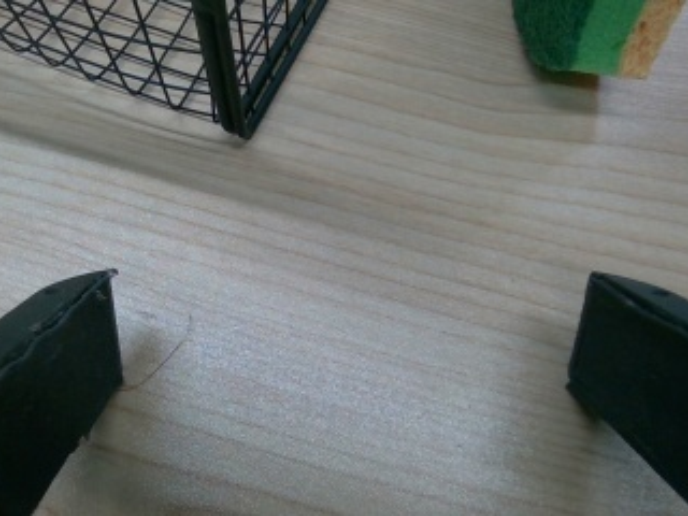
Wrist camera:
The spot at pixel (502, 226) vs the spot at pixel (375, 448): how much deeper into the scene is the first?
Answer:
approximately 2.4 cm
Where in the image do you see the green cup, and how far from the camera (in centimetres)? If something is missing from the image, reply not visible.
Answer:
not visible
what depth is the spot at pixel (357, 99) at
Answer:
approximately 13.0 cm
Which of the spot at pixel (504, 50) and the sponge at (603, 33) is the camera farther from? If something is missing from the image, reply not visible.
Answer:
the spot at pixel (504, 50)
